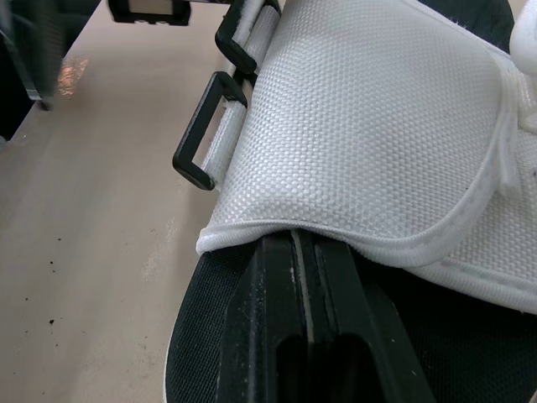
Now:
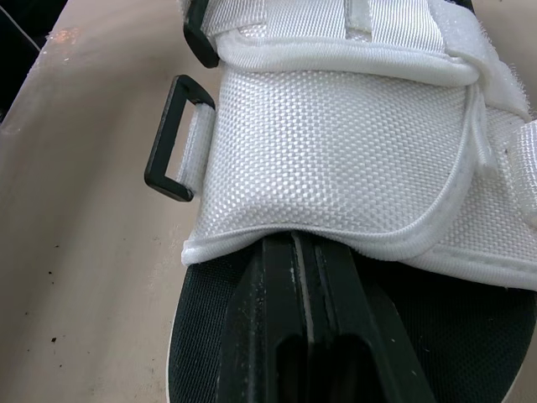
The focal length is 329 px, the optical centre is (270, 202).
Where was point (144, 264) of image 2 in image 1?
[141, 253]
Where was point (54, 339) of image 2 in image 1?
[51, 321]
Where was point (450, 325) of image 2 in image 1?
moved
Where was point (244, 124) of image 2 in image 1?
moved
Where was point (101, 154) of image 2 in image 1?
[105, 160]
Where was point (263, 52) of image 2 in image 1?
moved
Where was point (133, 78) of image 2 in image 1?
[137, 95]
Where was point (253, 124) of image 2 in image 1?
moved
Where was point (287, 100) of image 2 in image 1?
moved
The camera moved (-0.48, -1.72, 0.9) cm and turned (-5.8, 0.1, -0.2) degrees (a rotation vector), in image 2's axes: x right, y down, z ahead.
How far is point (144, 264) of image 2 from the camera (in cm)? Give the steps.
In image 1: (141, 253)
Lens distortion: small
With the camera's turn undone = (141, 253) rotated by (5.8, -0.1, 0.2) degrees = (142, 219)
Parallax in y = 219 - 264 = -45 px
Pixels from centre = 219 - 202 = 17 px
Depth = (focal length * move down - pixels from centre * move ahead) / parallax = (329 * (-1.72) - 17 * 0.9) / (-45) = (-565.88 - 15.3) / (-45) = -581.18 / (-45) = 12.9 cm
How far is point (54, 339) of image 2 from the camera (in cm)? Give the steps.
In image 1: (51, 321)
Lens distortion: small
With the camera's turn undone = (51, 321) rotated by (5.8, -0.1, 0.2) degrees = (56, 284)
Parallax in y = 284 - 339 = -55 px
Pixels from centre = 284 - 202 = 82 px
Depth = (focal length * move down - pixels from centre * move ahead) / parallax = (329 * (-1.72) - 82 * 0.9) / (-55) = (-565.88 - 73.8) / (-55) = -639.68 / (-55) = 11.6 cm
